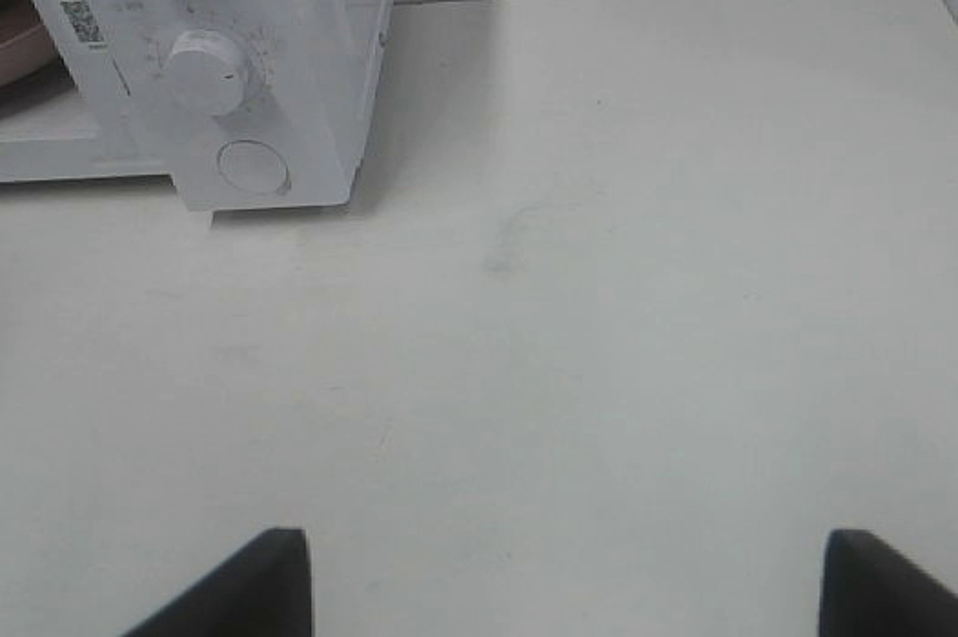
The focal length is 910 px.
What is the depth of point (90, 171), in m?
0.52
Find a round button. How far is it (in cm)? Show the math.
Pixel: (250, 166)
Edge pixels: (219, 167), (286, 167)
Size in pixels = 286 - 219 = 67 px
Real size: about 3.6 cm
Distance from the camera = focal length * real size / size in pixels = 910 * 3.6 / 67 = 48.9 cm
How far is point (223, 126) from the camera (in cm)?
47.4
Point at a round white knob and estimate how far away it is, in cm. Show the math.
Pixel: (210, 75)
Edge pixels: (178, 103), (238, 42)
Size in pixels = sqrt((238 - 178)^2 + (103 - 42)^2) = 86 px
Real size: about 4.2 cm
Distance from the camera = focal length * real size / size in pixels = 910 * 4.2 / 86 = 44.4 cm
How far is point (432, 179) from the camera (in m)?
0.55
